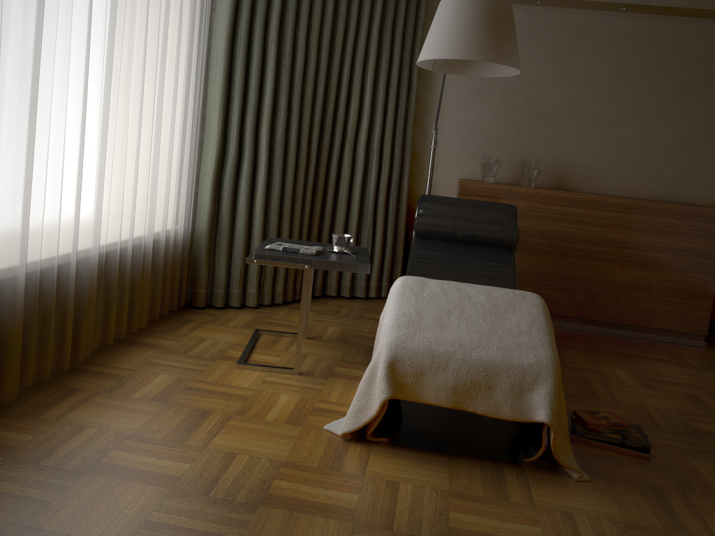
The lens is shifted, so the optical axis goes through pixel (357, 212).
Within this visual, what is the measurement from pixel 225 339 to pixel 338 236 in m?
0.80

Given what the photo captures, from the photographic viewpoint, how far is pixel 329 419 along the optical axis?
7.56 feet

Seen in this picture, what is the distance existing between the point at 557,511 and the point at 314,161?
8.33 ft

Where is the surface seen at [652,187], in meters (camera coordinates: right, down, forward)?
(2.08, -0.18, 4.35)

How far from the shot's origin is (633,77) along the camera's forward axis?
4306 mm

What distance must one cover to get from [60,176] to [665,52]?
12.9 ft

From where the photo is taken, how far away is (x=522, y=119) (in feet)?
14.5

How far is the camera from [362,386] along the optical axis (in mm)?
2154

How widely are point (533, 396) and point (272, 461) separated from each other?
0.87m

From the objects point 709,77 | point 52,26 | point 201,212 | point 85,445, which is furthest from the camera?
point 709,77

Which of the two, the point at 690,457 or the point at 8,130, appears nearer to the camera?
the point at 8,130

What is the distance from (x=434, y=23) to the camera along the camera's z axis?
8.52 feet

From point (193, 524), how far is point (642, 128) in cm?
391

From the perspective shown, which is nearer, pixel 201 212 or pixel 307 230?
pixel 201 212

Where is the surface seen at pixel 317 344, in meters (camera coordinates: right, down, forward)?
(-0.21, 0.68, 3.18)

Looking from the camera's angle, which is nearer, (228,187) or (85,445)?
(85,445)

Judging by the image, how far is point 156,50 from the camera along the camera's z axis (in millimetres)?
2813

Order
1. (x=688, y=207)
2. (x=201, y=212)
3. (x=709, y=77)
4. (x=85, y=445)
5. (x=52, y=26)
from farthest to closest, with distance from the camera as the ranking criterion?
(x=709, y=77)
(x=688, y=207)
(x=201, y=212)
(x=52, y=26)
(x=85, y=445)

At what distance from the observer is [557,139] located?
14.5ft

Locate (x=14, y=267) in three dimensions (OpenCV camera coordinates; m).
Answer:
(-1.13, 0.18, 2.03)

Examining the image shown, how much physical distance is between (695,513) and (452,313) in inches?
38.0

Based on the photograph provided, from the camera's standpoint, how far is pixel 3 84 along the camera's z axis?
1930 mm

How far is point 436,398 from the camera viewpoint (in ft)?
6.76
